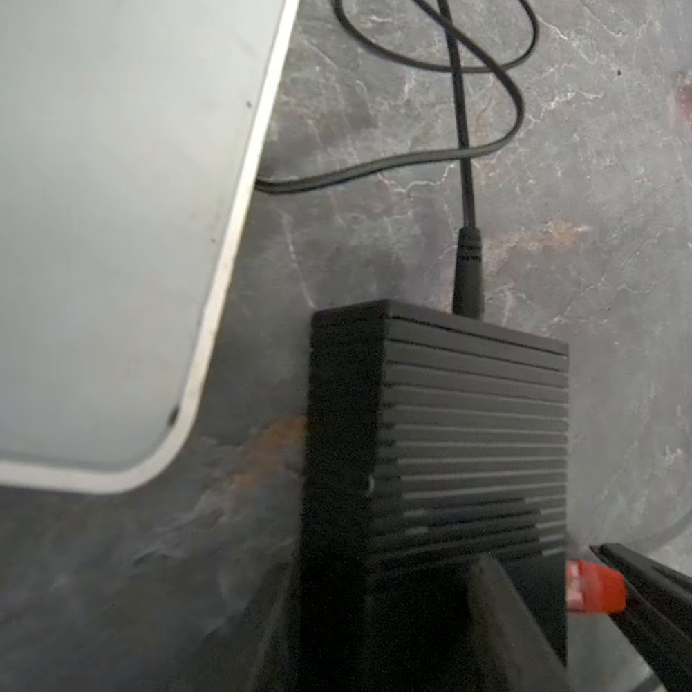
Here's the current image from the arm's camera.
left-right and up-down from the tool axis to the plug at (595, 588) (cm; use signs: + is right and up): (7, -4)
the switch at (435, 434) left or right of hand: right
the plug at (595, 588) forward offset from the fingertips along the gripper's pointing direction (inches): 1
